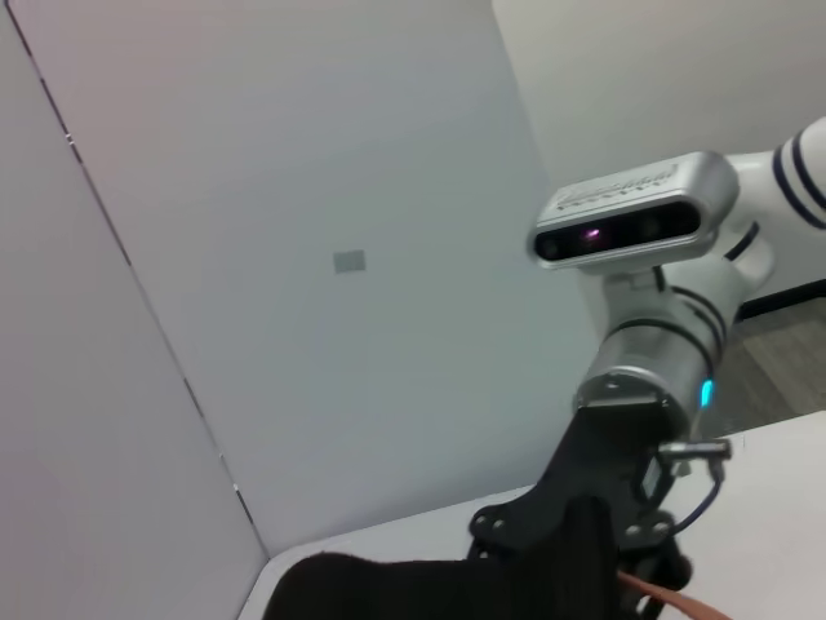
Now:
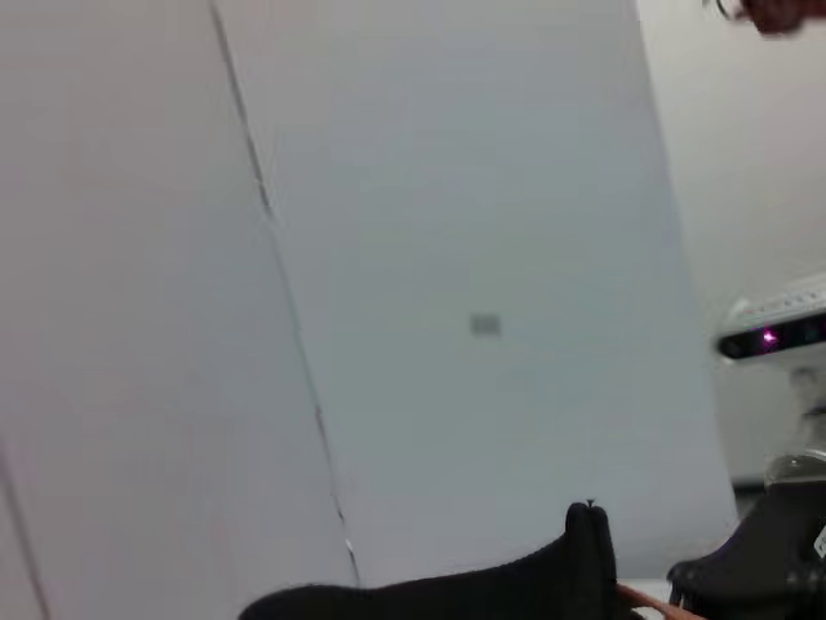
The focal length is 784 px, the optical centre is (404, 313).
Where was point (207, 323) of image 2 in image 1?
[41, 323]
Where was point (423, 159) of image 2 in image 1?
[258, 99]
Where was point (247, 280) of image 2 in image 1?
[82, 263]
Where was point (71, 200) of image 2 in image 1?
out of view
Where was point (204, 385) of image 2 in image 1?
[51, 392]
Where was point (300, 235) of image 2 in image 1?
[135, 202]
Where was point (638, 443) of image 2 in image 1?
[526, 362]
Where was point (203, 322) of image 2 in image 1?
[36, 322]
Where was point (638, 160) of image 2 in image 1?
[484, 72]
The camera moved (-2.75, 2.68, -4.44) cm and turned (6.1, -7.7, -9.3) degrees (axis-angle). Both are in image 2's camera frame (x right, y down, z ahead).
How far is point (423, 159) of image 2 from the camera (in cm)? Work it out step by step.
Same point in image 1: (258, 99)
Lens distortion: small
Without the rotation = (258, 99) rotated by (-6.1, 7.7, 9.3) degrees = (395, 177)
Disparity in x = 395 - 423 = -28 px
Pixels from centre = 395 - 404 = -9 px
Depth = (focal length * move right - pixels from centre * move ahead) / disparity = (784 * (-2.75) - (-9) * (-4.44)) / (-28) = (-2156 - 39.96) / (-28) = -2195.96 / (-28) = 78.4 cm
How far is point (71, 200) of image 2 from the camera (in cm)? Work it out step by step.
Same point in image 1: out of view, so can't triangulate
Depth by eye: about 55.4 cm
